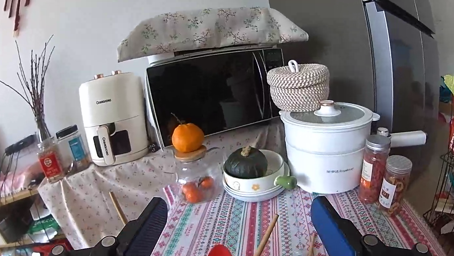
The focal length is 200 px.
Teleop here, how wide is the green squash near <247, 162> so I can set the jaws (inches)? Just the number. 3.9
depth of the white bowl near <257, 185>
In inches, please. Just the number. 17.2
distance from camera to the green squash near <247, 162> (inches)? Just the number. 18.1
